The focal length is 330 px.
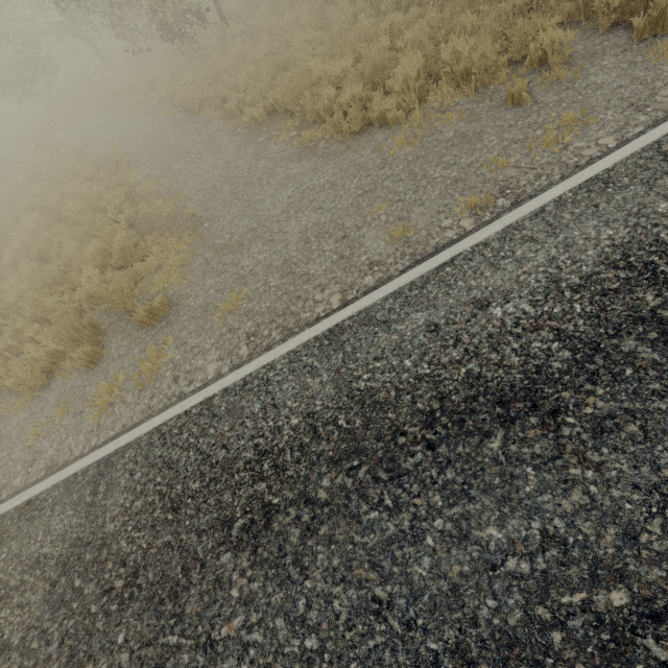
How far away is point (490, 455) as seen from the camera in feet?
8.93

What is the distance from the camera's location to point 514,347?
3127 mm

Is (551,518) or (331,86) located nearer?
(551,518)

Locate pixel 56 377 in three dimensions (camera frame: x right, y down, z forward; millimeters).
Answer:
(-5027, 786, 6059)

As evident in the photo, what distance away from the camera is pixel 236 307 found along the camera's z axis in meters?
5.22

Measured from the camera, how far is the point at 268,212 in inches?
249

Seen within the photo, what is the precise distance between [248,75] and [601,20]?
9132 millimetres

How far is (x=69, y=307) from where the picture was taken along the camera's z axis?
7113 millimetres

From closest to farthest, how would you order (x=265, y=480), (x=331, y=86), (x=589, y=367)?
1. (x=589, y=367)
2. (x=265, y=480)
3. (x=331, y=86)

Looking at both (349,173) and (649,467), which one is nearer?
(649,467)

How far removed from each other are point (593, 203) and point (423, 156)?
107 inches

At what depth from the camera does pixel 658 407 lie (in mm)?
2482

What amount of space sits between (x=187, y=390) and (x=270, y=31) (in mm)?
14404

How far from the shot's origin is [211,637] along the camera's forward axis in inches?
109

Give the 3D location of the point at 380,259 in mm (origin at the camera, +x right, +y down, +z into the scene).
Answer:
(643, -1033, 4621)

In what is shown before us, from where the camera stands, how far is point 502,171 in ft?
15.2

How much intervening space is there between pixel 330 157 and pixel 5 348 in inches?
313

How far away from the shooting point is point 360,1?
997cm

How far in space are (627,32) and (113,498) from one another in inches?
387

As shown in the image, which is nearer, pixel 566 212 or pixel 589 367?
pixel 589 367

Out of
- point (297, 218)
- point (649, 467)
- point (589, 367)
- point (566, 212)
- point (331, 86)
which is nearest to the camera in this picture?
point (649, 467)

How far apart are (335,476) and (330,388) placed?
0.90 meters

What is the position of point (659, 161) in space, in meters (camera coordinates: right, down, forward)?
(3.53, -1.88, 3.63)
